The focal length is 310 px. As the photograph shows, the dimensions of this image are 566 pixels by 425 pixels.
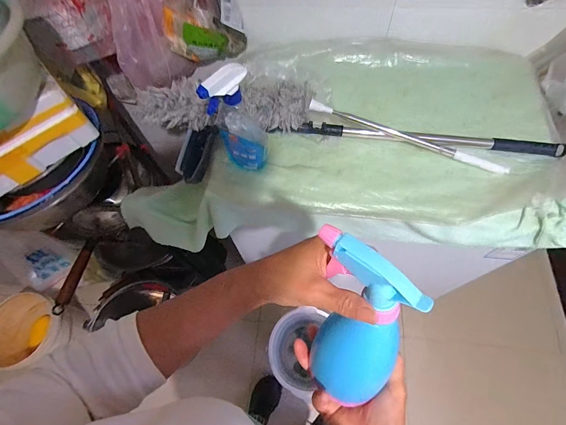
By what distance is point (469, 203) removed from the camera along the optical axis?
0.599 m

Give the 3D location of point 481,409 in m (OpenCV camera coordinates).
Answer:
(0.761, 0.757, 1.175)

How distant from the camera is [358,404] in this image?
32.2cm

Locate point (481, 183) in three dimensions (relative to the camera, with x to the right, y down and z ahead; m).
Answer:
(0.396, -0.058, 0.612)

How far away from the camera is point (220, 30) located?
796 mm

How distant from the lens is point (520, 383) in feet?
3.990

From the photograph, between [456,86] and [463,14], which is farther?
[463,14]

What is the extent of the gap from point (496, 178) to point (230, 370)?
1.114 m

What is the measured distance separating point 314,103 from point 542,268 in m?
1.298

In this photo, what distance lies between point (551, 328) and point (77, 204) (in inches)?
67.95

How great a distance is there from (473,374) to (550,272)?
1.750 feet

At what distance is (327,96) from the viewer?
2.284ft

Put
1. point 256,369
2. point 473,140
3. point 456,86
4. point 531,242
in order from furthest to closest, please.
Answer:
point 256,369 → point 456,86 → point 473,140 → point 531,242

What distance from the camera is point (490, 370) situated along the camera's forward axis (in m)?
1.260

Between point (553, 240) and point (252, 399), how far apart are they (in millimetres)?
1080

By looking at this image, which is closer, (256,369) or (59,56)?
(59,56)

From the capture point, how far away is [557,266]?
50.21 inches

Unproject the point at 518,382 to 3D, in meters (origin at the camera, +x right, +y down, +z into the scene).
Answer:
(0.940, 0.676, 1.219)

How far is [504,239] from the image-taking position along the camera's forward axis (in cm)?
58.2

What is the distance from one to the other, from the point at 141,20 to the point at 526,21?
0.978m

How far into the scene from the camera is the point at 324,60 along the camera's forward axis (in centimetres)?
77.1

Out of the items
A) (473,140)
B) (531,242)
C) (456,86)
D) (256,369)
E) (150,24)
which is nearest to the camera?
(531,242)

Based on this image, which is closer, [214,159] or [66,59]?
[214,159]
